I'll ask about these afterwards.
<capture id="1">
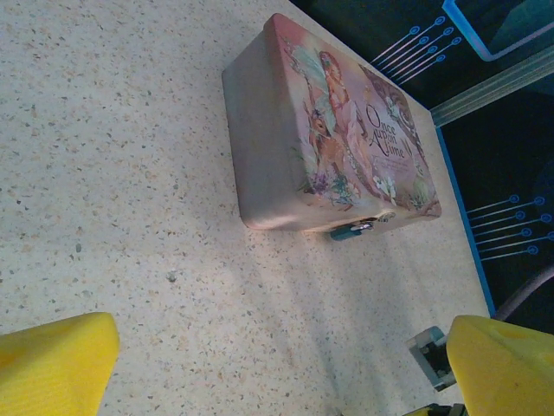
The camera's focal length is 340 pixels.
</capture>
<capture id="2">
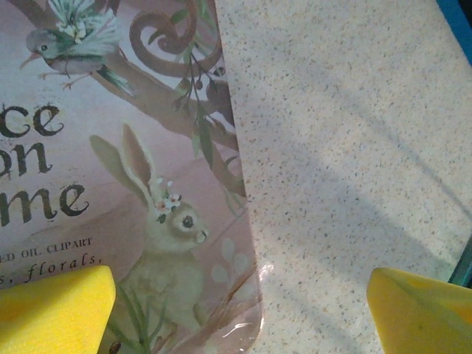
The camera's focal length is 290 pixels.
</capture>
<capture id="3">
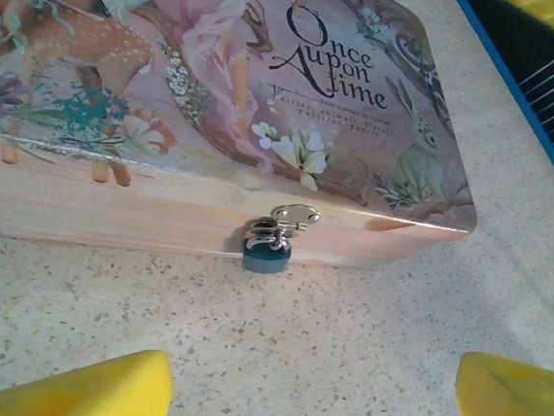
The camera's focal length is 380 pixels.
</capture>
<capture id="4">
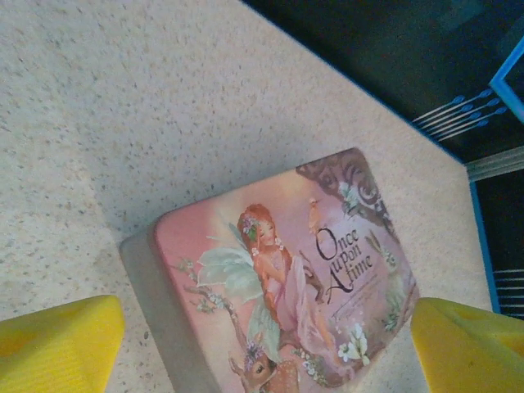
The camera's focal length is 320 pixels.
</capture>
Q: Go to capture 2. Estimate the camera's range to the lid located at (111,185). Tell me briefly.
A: Close to 103 mm.
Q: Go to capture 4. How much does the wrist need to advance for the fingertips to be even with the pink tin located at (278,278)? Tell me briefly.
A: 108 mm.
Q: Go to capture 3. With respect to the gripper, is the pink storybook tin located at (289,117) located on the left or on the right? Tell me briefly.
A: Left, no doubt.
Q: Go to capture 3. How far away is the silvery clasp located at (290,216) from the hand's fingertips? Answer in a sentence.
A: I'd put it at 86 mm.
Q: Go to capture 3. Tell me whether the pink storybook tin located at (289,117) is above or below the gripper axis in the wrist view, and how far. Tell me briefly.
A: About 42 mm up.
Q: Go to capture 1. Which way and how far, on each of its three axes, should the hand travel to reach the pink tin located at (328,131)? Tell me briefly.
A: 39 mm right, 0 mm up and 219 mm forward, gripper frame.
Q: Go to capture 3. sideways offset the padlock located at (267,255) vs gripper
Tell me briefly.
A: Maybe 24 mm left.
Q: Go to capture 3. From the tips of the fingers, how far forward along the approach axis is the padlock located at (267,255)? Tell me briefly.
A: Around 99 mm to go.
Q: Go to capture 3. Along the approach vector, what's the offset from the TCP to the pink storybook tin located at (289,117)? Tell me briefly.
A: 109 mm.
